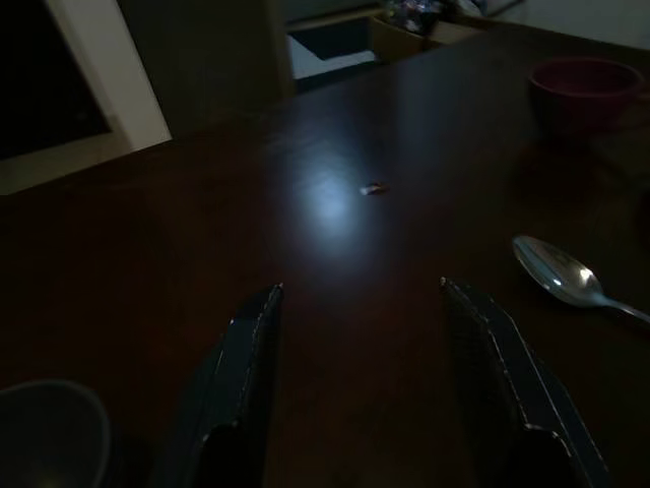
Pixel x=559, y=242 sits 0.332 meters from the camera.
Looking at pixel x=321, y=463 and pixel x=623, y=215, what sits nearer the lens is pixel x=321, y=463.
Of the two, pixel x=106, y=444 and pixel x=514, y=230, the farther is pixel x=514, y=230.
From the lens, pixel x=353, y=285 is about 0.319 meters away.
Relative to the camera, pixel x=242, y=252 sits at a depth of 0.360 meters.
